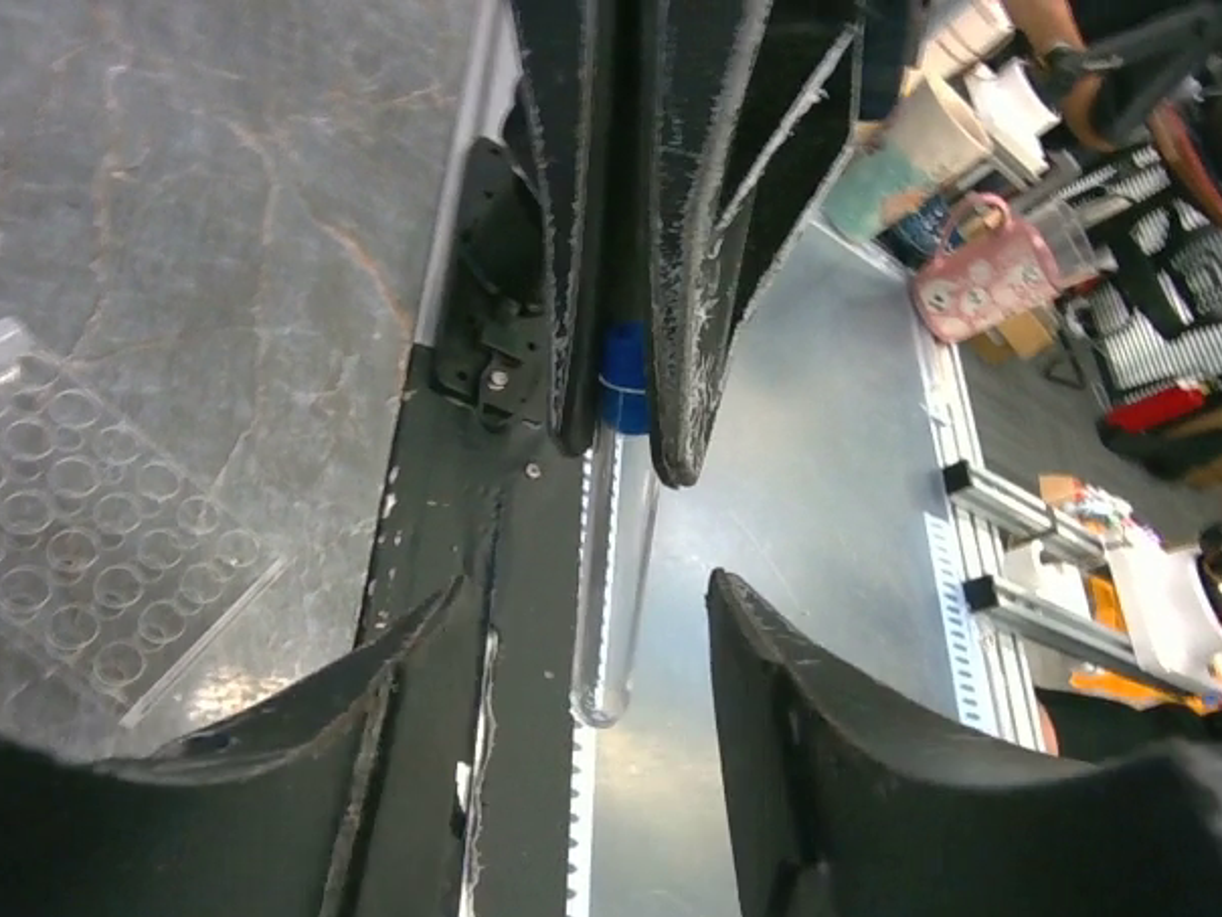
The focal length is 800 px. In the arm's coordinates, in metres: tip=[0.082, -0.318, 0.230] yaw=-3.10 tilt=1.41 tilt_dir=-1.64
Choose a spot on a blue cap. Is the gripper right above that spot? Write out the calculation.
Blue cap: pixel (624, 405)
Going straight down, the gripper lands at: (280, 762)
Gap right in the picture: about -0.015 m (measured parallel to the ground, though from here the point appears right of the landing spot)
Gap up in the picture: about 0.017 m
Picture right, in the arm's axes = (cos(yaw), sin(yaw)) = (cos(-3.10), sin(-3.10)) = (-0.999, -0.042)
Picture up, in the arm's axes = (-sin(yaw), cos(yaw)) = (0.042, -0.999)
Move = gap right * picture right + gap up * picture up = -0.015 * (-0.999, -0.042) + 0.017 * (0.042, -0.999) = (0.016, -0.016) m
New position = tip + move = (0.082, -0.318) + (0.016, -0.016) = (0.098, -0.334) m
Distance to move = sqrt(0.016^2 + (-0.016)^2) = 0.023 m
Lined up (within 0.02 m)? 0.023 >= 0.02, so no
